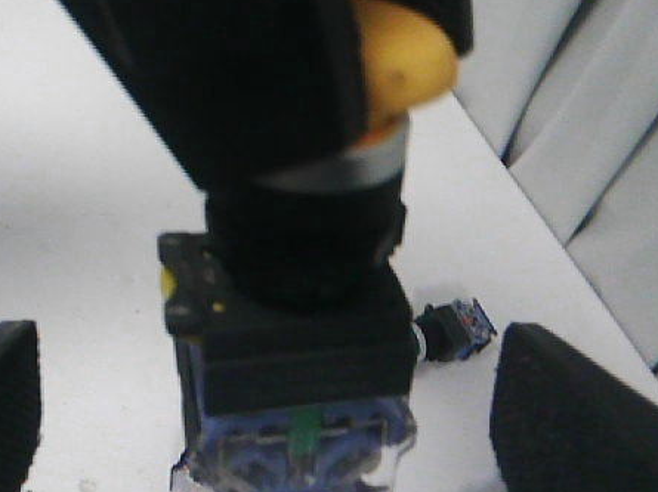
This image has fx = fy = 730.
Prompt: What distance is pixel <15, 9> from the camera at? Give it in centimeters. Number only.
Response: 65.1

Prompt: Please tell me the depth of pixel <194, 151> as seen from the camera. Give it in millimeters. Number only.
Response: 76

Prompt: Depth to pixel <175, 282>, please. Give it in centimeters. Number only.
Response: 9.6

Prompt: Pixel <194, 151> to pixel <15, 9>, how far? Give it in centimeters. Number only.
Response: 67.3

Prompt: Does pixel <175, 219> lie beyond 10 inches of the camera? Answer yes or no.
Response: yes

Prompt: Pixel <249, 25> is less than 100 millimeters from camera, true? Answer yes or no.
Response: yes

